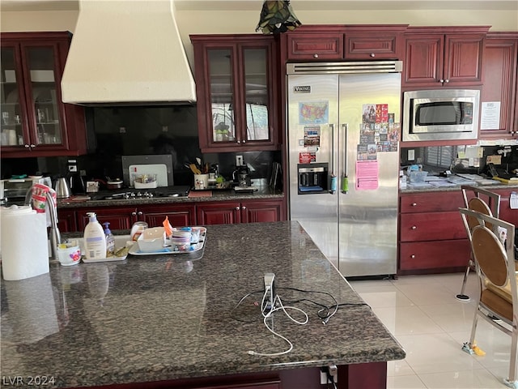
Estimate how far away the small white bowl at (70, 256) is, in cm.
183.3
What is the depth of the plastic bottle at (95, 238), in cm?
188.4
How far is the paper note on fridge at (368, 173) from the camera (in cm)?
364.8
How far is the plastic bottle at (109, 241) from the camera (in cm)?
201.0
